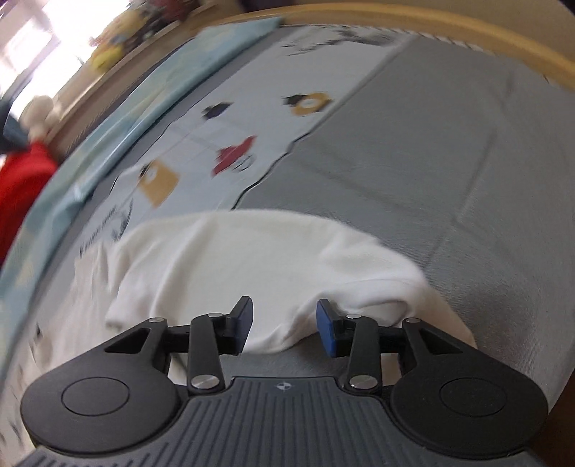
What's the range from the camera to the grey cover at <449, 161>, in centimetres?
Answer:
It's about 24.1 centimetres away.
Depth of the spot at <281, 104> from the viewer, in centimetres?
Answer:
About 39.5 centimetres.
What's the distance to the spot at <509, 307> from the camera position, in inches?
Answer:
About 6.3 inches.
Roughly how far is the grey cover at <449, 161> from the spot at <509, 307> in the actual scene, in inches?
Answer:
Roughly 6.4 inches.
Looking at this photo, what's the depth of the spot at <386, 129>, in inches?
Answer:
Estimated at 11.5 inches.
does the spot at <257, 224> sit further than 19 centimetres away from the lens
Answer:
yes
